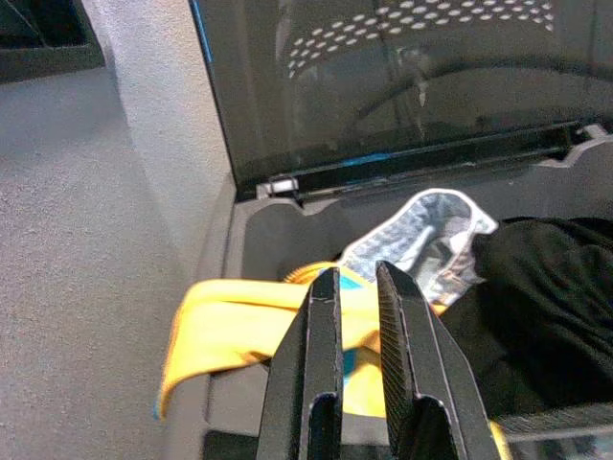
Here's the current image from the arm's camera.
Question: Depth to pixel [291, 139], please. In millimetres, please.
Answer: around 400 mm

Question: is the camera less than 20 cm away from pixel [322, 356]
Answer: yes

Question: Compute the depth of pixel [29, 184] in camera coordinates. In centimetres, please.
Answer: around 31.8 cm

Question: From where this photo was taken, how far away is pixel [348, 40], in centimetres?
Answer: around 36.8 cm

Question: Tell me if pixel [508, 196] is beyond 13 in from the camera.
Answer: yes

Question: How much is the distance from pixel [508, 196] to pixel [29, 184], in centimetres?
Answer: around 45.5 cm

